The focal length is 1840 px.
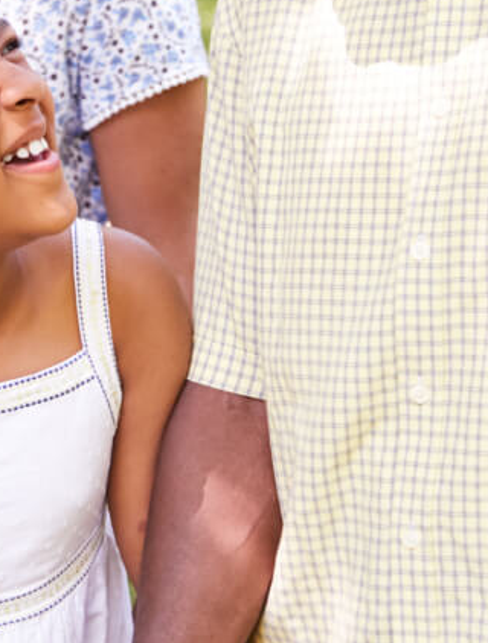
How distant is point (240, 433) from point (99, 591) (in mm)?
385

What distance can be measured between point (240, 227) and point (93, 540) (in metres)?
0.48

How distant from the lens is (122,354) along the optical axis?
224 centimetres

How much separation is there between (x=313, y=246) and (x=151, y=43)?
0.78 meters

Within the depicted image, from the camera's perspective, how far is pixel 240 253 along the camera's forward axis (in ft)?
6.73

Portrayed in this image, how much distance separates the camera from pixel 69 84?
8.64 ft

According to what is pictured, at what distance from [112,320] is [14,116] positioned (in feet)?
0.94

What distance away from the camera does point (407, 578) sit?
1881 mm

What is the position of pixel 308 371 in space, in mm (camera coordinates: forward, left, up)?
(1928, -68, -51)

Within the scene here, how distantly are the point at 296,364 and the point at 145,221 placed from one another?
750 mm

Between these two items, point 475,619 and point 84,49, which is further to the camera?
point 84,49

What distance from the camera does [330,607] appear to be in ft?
6.47

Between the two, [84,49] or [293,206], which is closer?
[293,206]

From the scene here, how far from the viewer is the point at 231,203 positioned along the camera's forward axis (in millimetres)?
2072

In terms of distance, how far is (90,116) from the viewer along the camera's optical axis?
2.63 meters

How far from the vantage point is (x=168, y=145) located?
266cm

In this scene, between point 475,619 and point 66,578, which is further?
point 66,578

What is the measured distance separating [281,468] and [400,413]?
0.19m

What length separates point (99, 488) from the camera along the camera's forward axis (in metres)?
2.25

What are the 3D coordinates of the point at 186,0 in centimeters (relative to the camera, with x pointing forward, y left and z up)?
(270, 9, 47)

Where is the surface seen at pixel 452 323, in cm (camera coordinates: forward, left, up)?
(182, -21, 0)
